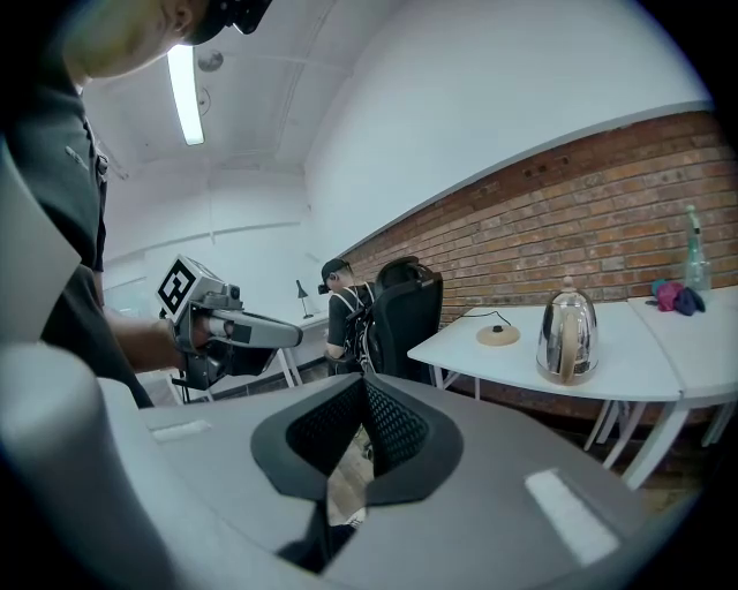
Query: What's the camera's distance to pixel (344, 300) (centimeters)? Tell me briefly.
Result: From where the picture was taken, pixel (344, 300) is about 92.4 centimeters away.
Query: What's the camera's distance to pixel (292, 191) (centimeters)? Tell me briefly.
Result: From where the picture was taken, pixel (292, 191) is about 251.3 centimeters away.
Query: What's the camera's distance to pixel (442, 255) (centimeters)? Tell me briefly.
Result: From where the picture was taken, pixel (442, 255) is about 110.1 centimeters away.
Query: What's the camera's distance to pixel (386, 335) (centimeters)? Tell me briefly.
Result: From where the picture was taken, pixel (386, 335) is about 66.7 centimeters away.
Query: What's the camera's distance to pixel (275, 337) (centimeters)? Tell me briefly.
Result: From where the picture was taken, pixel (275, 337) is about 18.2 centimeters away.
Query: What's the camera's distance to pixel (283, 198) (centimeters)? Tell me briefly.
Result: From where the picture was taken, pixel (283, 198) is about 243.0 centimeters away.
